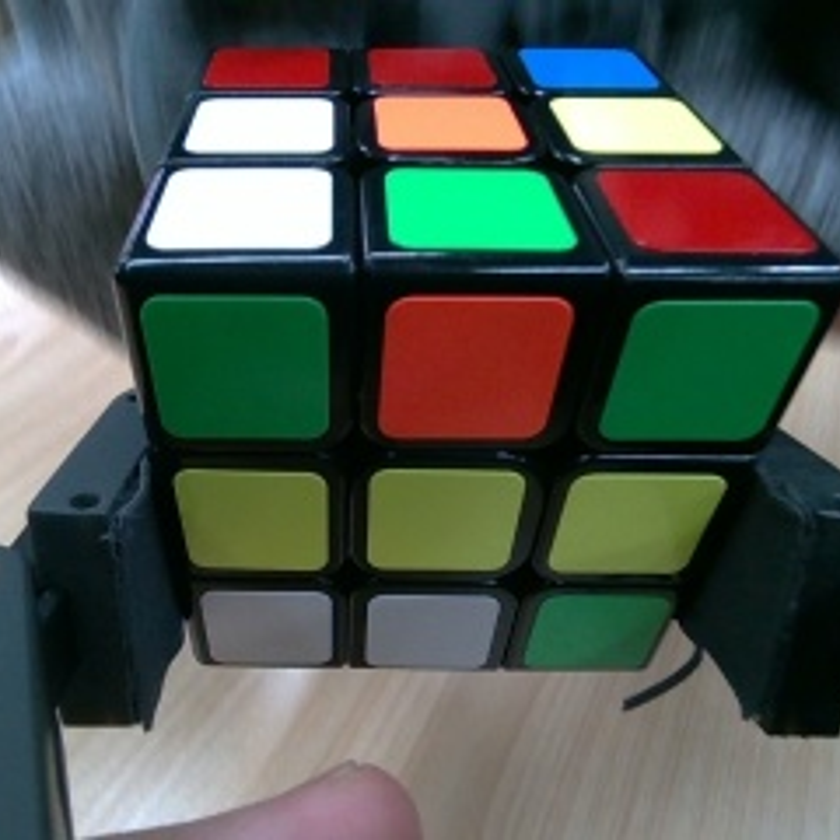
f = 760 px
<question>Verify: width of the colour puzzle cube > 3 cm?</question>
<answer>yes</answer>
